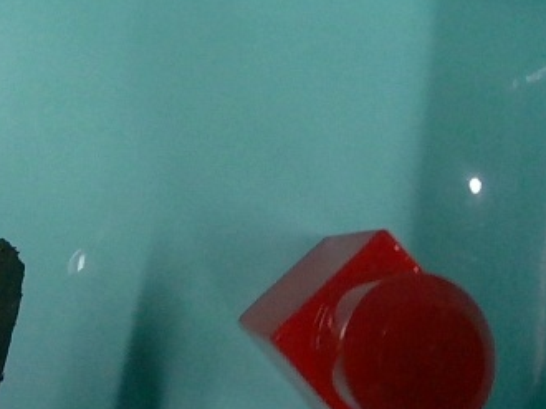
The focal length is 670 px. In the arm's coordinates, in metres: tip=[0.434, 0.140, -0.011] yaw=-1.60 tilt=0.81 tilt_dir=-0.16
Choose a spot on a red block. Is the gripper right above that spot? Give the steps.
Red block: at (381, 348)
Spot straight below the gripper: (237, 272)
Error right in the image ~ 0.015 m
Error up in the image ~ -0.014 m
Image right, in the arm's axes = (cos(yaw), sin(yaw)) = (cos(-1.60), sin(-1.60)) = (-0.029, -1.000)
Image up, in the arm's axes = (-sin(yaw), cos(yaw)) = (1.000, -0.029)
Move = error right * image right + error up * image up = 0.015 * (-0.029, -1.000) + (-0.014) * (1.000, -0.029) = (-0.014, -0.015) m
New position = tip + move = (0.434, 0.140) + (-0.014, -0.015) = (0.420, 0.125) m
Length of the move = sqrt((-0.014)**2 + (-0.015)**2) = 0.021 m
Lined up (within 0.02 m)? 0.021 >= 0.02, so no
